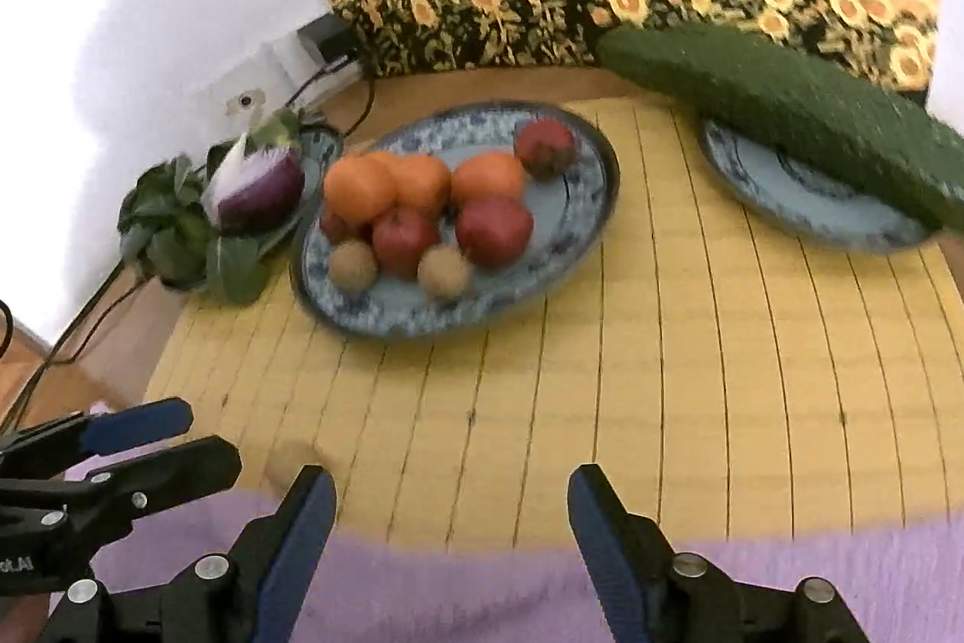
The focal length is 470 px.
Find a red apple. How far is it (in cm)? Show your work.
Pixel: (404, 233)
Endpoints: (382, 270), (419, 211)
Size in the image = √((419 - 382)² + (270 - 211)²) = 70 px
Actual size ≈ 3.1 cm
Distance = focal length × actual size / size in the image = 470 × 3.1 / 70 = 20.8 cm
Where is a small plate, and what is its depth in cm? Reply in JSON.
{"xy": [574, 205], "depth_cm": 20.7}
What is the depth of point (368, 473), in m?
0.181
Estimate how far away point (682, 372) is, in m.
0.157
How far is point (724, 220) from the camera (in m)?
0.184
